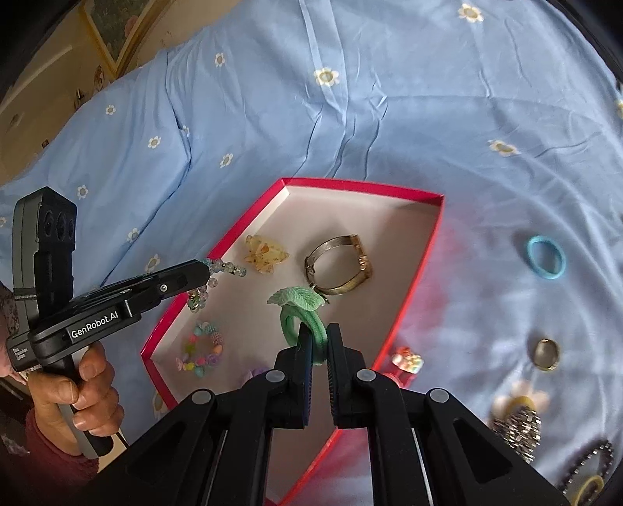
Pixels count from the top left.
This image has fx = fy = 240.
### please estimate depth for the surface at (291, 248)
Approximately 25.5 centimeters

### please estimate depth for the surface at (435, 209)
Approximately 20.4 centimeters

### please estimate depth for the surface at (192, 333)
Approximately 22.8 centimeters

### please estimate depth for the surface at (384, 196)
Approximately 23.7 centimeters

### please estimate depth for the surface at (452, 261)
Approximately 17.9 centimeters

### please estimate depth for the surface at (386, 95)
Approximately 32.5 centimeters

